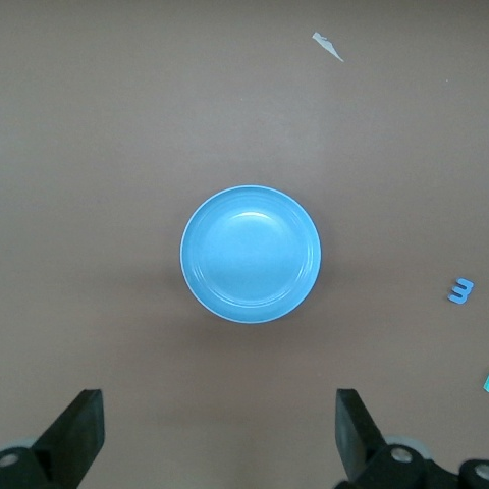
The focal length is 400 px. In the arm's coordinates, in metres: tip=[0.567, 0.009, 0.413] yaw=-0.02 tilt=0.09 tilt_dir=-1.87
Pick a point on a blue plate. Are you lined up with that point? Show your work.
Blue plate: pixel (250, 241)
Going straight down, the gripper lands at: (245, 242)
Gap right in the picture: about 0.006 m
Gap up in the picture: about 0.000 m
Picture right, in the arm's axes = (cos(yaw), sin(yaw)) = (cos(-0.02), sin(-0.02)) = (1.000, -0.020)
Picture up, in the arm's axes = (-sin(yaw), cos(yaw)) = (0.020, 1.000)
Move = gap right * picture right + gap up * picture up = 0.006 * (1.000, -0.020) + 0.000 * (0.020, 1.000) = (0.006, 0.000) m
Goal = tip + move = (0.567, 0.009) + (0.006, 0.000) = (0.573, 0.009) m
Length of the move = sqrt(0.006^2 + 0.000^2) = 0.006 m
Lined up (within 0.02 m)? 0.006 < 0.02, so yes
